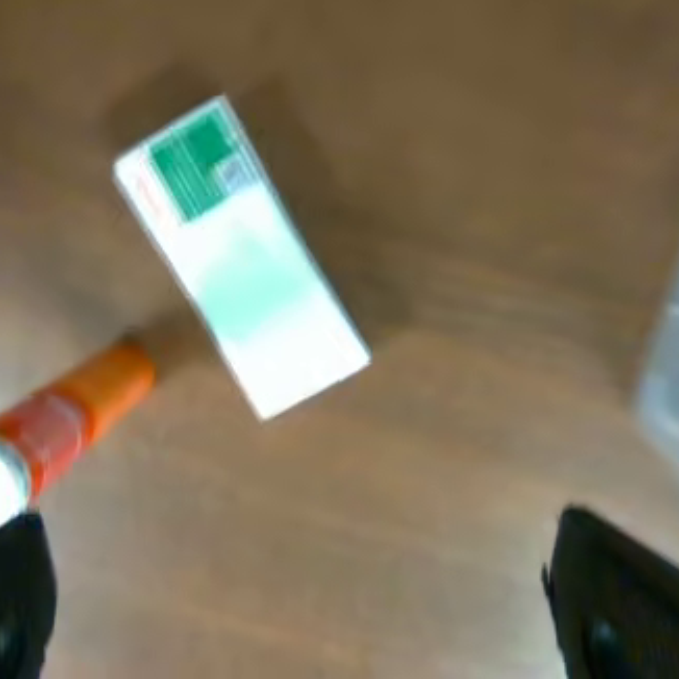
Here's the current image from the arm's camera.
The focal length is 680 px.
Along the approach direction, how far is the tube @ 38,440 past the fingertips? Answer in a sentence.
The fingertips would draw level with the tube @ 38,440 after a forward move of 9.8 cm.
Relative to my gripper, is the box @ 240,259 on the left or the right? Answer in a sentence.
Compared with the jaws, the box @ 240,259 is off to the left.
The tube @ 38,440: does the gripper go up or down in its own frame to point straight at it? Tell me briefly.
Move down.
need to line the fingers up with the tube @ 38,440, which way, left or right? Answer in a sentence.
With the gripper as reference, the tube @ 38,440 sits to the left.
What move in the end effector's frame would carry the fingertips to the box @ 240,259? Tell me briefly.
Go 2.8 cm left, 3.2 cm down and 18.4 cm forward.
